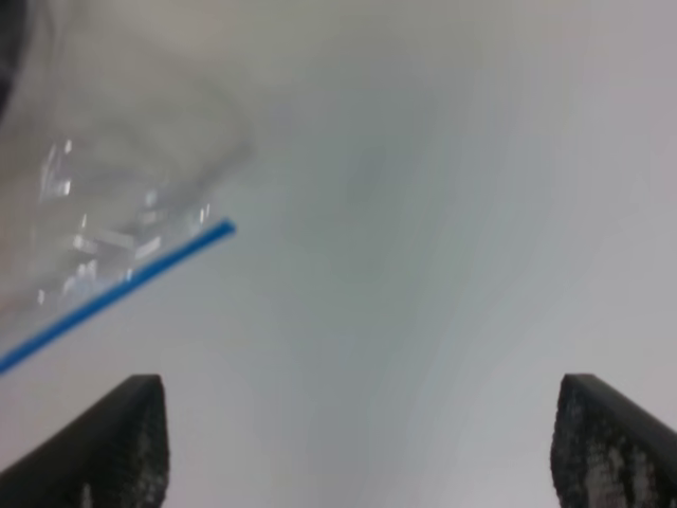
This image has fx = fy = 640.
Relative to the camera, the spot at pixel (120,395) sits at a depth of 11 centimetres.
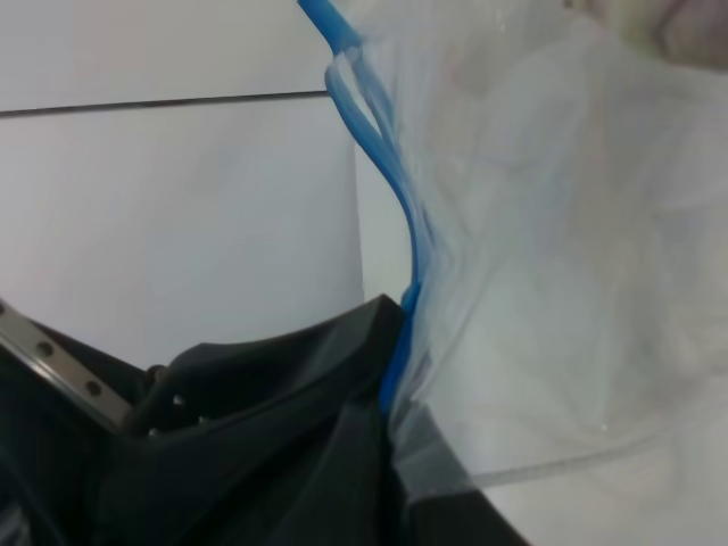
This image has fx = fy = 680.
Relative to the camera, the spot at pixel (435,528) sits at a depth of 8 centimetres.
